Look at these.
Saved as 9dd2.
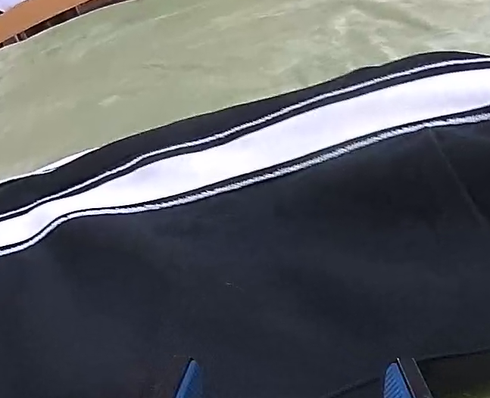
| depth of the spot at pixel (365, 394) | 16.1 cm |
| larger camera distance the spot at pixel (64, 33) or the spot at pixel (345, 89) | The spot at pixel (64, 33) |
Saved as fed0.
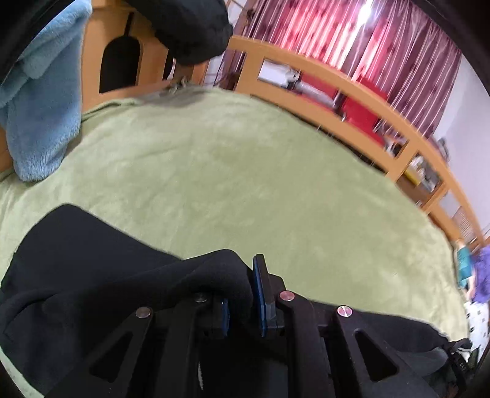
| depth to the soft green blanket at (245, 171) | 33.4 cm |
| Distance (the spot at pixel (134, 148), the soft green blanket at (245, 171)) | 21.1 cm |
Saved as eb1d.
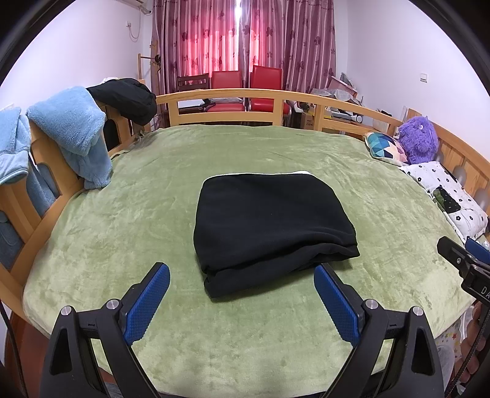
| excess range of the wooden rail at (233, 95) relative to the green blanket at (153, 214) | 47.1 cm |
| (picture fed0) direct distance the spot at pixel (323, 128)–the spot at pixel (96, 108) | 70.4 cm |
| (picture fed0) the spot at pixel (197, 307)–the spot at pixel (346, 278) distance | 25.3 cm |
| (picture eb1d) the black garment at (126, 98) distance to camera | 63.1 cm |
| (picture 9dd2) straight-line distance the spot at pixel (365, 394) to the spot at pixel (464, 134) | 14.5 cm |
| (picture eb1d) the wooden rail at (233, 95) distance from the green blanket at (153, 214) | 86.4 cm |
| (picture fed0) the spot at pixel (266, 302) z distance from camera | 7.1 cm |
